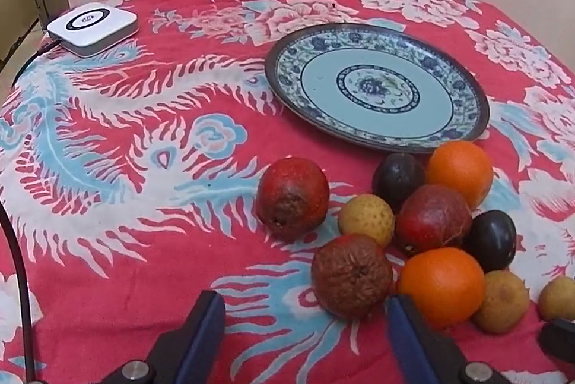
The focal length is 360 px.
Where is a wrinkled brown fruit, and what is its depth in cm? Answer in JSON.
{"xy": [353, 278], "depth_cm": 12.0}
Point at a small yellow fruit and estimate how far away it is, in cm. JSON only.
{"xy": [366, 214], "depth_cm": 14.3}
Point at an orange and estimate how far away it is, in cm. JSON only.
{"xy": [442, 281], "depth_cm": 11.6}
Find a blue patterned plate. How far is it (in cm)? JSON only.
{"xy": [376, 88], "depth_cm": 22.7}
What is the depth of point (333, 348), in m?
0.13
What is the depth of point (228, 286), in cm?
14.0
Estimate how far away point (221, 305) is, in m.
0.12
